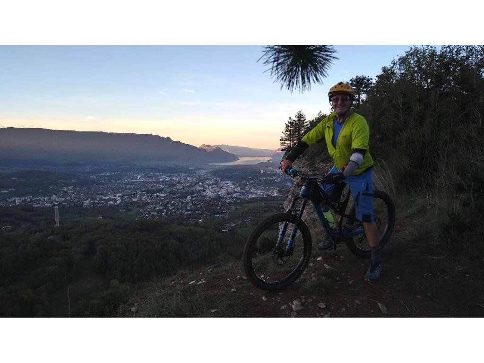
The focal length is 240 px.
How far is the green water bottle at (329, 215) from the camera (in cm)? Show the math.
Endpoints: (324, 205), (334, 228)
True size ≈ 34.5 cm
Size in pixels = √((334 - 324)² + (228 - 205)²) = 25 px
Distance = focal length × true size / size in pixels = 240 × 34.5 / 25 = 331.2 cm
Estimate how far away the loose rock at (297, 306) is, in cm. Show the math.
Endpoints: (291, 307), (302, 303)
True size ≈ 12.8 cm
Size in pixels = √((302 - 291)² + (307 - 303)²) = 12 px
Distance = focal length × true size / size in pixels = 240 × 12.8 / 12 = 256.0 cm
